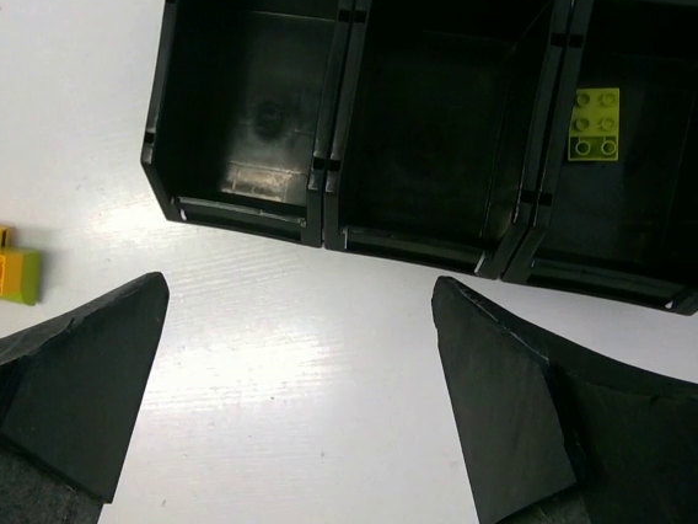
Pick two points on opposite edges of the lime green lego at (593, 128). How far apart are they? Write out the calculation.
Actual size: about 4.7 cm
Edges: (593, 159), (595, 88)
Size in pixels = sqrt((595 - 593)^2 + (159 - 88)^2) = 71 px
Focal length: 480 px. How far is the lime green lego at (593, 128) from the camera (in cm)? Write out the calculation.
Distance = focal length * actual size / size in pixels = 480 * 4.7 / 71 = 31.8 cm
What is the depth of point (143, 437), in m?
0.40
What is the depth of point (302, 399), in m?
0.38
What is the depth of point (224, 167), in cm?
38.1
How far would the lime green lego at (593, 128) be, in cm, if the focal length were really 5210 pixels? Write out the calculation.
Distance = focal length * actual size / size in pixels = 5210 * 4.7 / 71 = 344.9 cm
